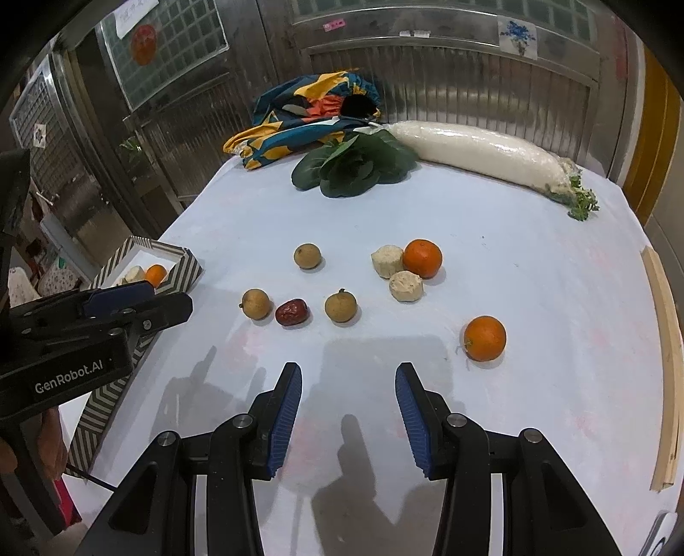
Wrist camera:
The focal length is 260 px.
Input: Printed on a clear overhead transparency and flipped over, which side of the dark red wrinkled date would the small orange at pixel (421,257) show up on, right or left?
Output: Left
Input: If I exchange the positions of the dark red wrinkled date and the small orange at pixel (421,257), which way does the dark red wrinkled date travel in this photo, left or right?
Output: Right
